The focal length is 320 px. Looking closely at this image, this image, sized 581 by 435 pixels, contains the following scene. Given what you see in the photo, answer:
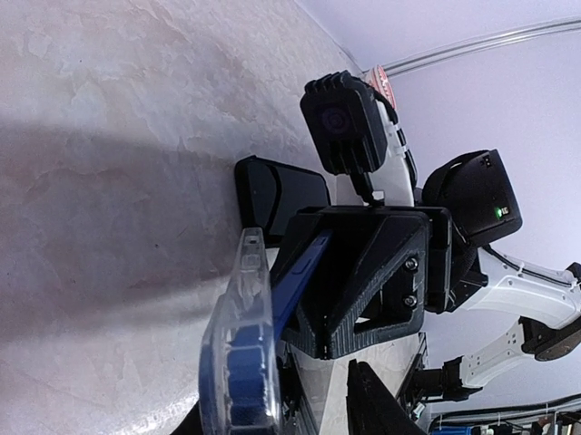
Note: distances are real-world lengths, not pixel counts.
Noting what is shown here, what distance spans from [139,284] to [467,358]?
636 mm

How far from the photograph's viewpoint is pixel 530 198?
0.647 meters

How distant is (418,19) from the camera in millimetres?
598

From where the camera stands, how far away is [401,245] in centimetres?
14.0

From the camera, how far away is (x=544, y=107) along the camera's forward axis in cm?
61.3

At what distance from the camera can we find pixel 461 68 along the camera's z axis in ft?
2.384

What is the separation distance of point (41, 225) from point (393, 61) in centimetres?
89.5

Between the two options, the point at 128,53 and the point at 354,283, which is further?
the point at 128,53

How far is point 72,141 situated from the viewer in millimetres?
138

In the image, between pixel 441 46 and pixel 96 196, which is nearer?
pixel 96 196

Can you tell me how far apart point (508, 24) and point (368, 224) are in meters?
0.856

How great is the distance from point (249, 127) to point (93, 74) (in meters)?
0.152

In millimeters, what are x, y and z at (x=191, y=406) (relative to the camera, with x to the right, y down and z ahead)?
(-61, 115, 167)

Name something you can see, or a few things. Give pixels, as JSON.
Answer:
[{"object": "clear phone case", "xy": [238, 362]}, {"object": "blue phone", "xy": [296, 282]}]

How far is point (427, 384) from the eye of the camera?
56.1cm

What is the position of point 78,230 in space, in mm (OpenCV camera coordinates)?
(-106, 6, 135)

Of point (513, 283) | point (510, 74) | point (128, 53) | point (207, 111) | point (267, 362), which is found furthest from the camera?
point (510, 74)

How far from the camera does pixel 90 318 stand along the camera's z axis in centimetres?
13.1
